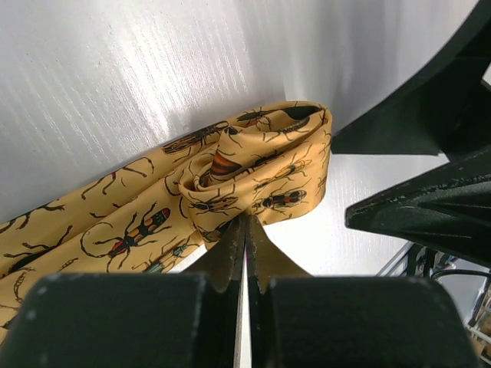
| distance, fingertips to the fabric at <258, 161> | 38 mm. |
